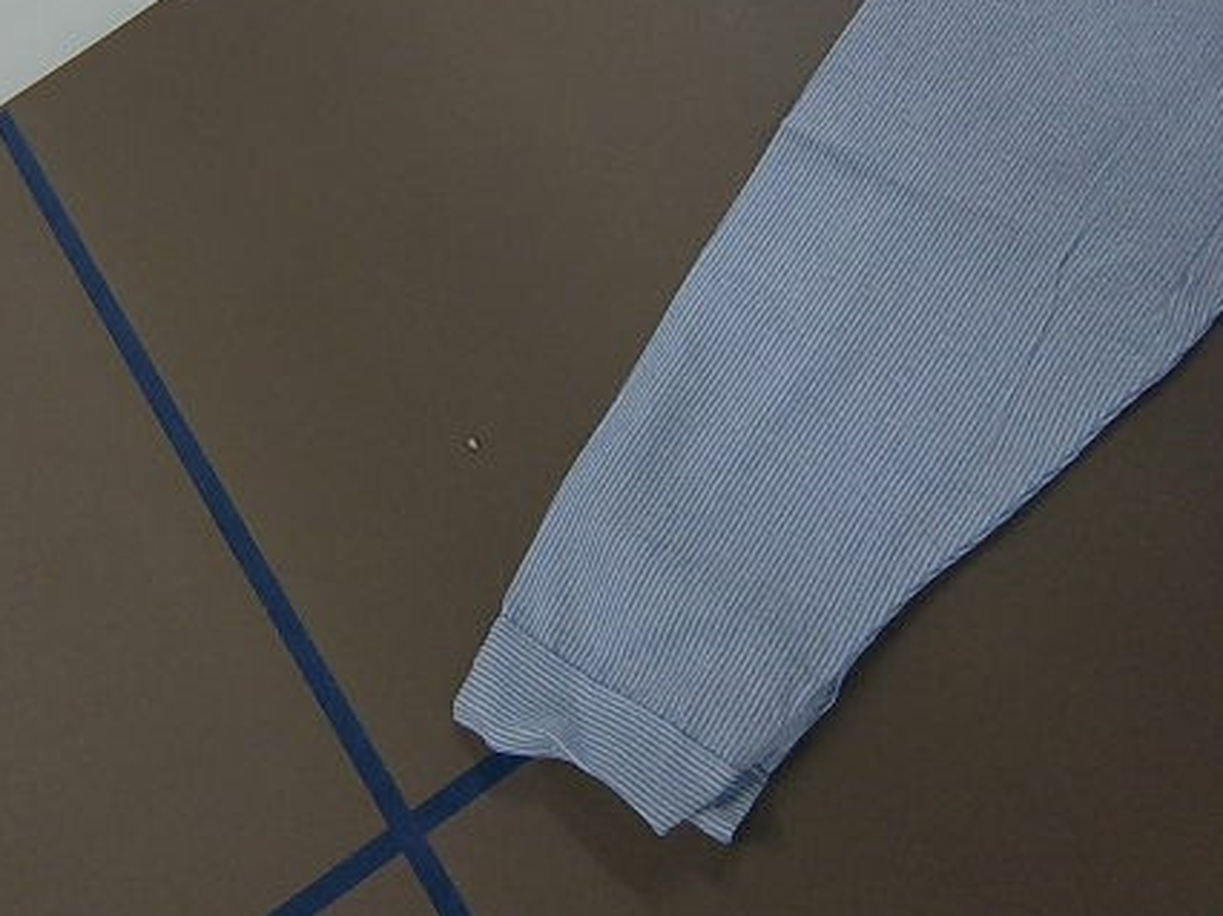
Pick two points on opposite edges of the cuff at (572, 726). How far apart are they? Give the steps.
Real size ≈ 11.1 cm
Endpoints: (472, 666), (735, 824)
Size in pixels = sqrt((735 - 472)^2 + (824 - 666)^2) = 307 px
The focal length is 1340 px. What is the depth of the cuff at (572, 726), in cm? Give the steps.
Distance = focal length * real size / size in pixels = 1340 * 11.1 / 307 = 48.4 cm
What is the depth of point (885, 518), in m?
0.51
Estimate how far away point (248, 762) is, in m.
0.53
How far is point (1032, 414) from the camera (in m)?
0.51
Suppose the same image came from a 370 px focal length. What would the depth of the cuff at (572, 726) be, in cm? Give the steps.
Distance = focal length * real size / size in pixels = 370 * 11.1 / 307 = 13.4 cm
